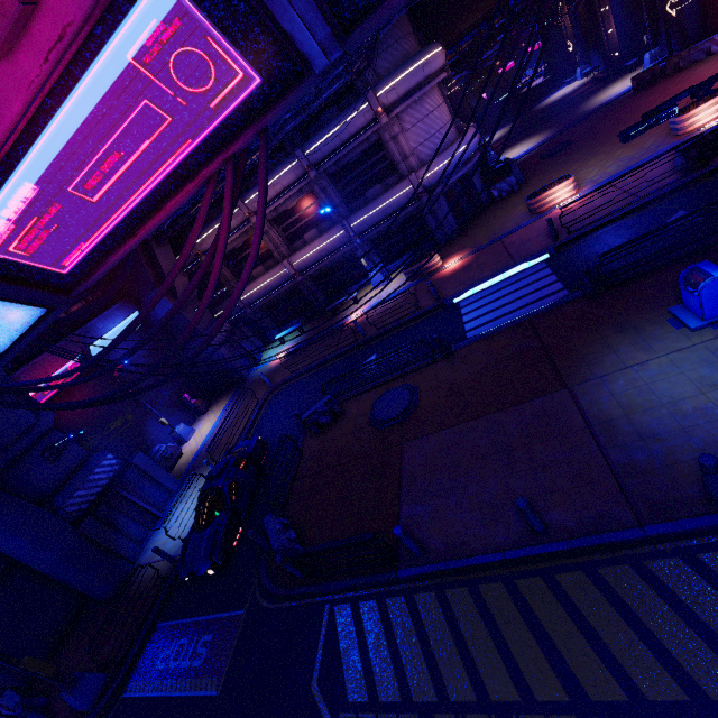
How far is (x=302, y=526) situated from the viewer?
11266 millimetres

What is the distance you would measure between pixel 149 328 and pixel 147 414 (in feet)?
21.0

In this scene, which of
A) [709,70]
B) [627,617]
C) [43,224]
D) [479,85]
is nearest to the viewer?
[43,224]

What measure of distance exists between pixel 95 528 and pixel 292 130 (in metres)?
20.6

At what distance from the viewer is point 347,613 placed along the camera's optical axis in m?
8.52

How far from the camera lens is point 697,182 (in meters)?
13.2

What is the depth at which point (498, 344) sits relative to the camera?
12.4m

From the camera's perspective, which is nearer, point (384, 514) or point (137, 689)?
point (384, 514)

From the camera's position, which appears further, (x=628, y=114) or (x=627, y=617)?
(x=628, y=114)

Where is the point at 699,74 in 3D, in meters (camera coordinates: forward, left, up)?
(19.98, -18.95, 15.83)

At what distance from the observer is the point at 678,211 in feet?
41.2

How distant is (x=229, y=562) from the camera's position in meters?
12.3

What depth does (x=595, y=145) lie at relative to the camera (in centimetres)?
2100

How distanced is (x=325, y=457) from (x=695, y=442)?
10195 millimetres

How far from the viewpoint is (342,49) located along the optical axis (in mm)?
3316

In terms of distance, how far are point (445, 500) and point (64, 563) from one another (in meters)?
14.6

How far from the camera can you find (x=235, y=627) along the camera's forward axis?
33.1ft

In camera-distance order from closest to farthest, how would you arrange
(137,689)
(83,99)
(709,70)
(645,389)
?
(83,99) < (645,389) < (137,689) < (709,70)

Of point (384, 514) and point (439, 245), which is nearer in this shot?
point (384, 514)

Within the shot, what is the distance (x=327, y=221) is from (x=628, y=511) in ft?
71.8

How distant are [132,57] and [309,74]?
148cm

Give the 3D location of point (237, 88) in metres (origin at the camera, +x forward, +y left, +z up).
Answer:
(3.42, 1.16, 2.58)

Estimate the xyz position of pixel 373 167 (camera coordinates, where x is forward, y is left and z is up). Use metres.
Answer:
(21.64, -0.85, 11.53)
